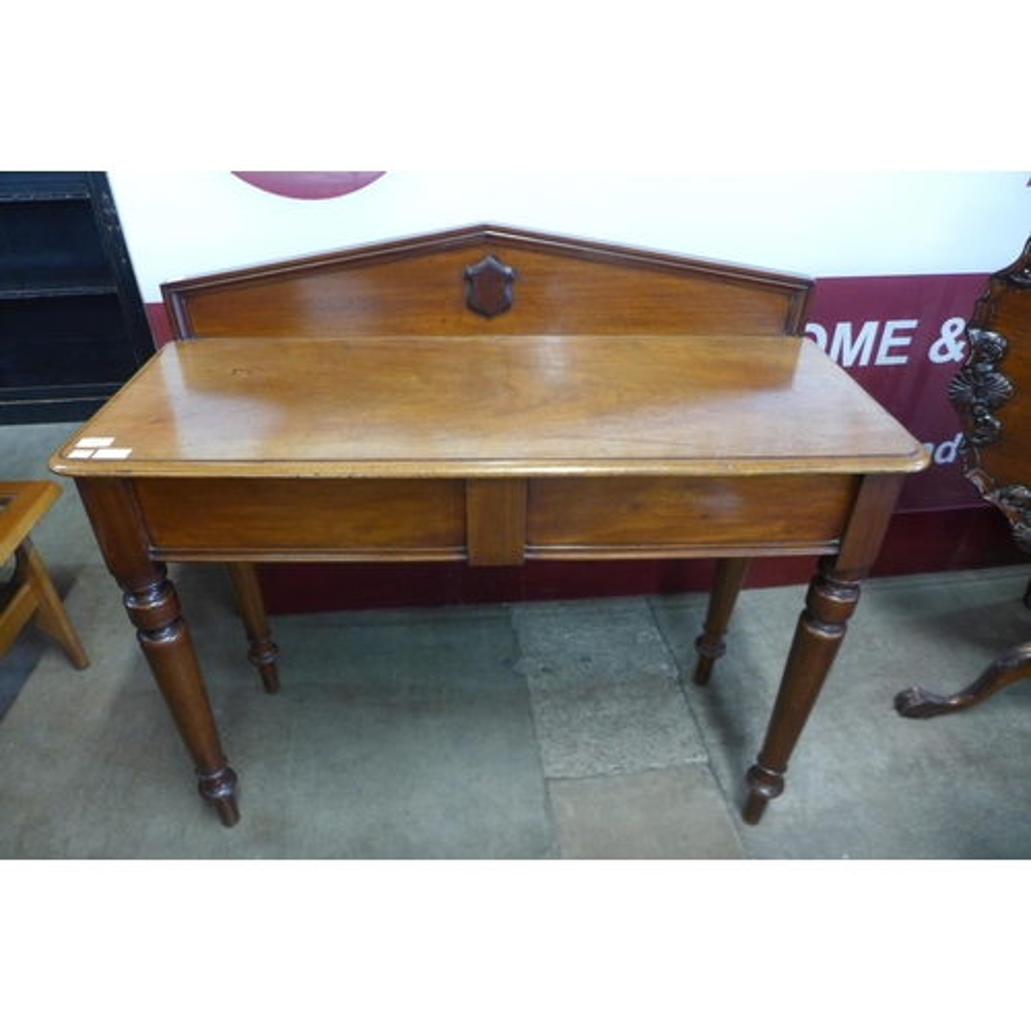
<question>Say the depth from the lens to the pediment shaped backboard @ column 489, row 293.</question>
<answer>Looks like 156.5 cm.</answer>
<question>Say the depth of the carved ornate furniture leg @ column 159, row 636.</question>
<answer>Looks like 137.0 cm.</answer>
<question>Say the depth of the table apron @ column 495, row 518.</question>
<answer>Looks like 125.0 cm.</answer>
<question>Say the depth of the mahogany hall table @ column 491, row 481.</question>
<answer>Looks like 121.7 cm.</answer>
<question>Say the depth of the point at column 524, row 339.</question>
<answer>Looks like 158.5 cm.</answer>
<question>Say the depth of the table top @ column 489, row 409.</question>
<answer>Looks like 132.1 cm.</answer>
